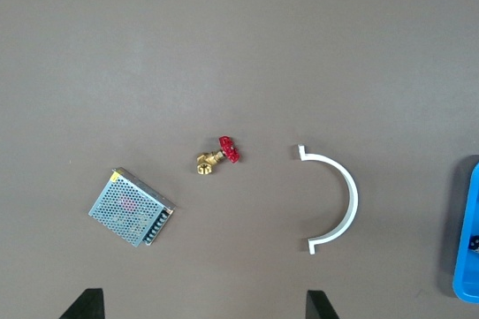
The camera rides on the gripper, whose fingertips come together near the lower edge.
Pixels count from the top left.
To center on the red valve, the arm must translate right.
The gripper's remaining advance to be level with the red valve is 0.42 m.
